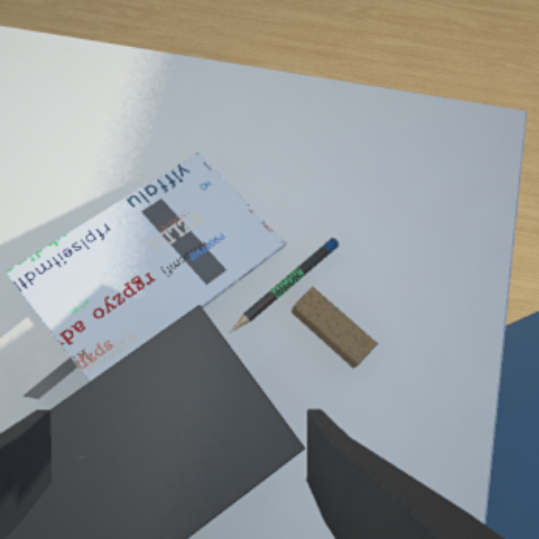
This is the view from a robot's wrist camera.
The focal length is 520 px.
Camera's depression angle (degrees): 72
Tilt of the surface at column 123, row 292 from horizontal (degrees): 12
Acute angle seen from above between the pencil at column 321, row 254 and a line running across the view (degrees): 42
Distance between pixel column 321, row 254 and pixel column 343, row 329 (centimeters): 6
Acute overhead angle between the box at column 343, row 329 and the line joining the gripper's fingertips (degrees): 45
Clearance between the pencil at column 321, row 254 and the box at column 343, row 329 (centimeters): 1
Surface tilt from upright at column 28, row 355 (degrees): 90
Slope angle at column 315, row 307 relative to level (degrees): 0
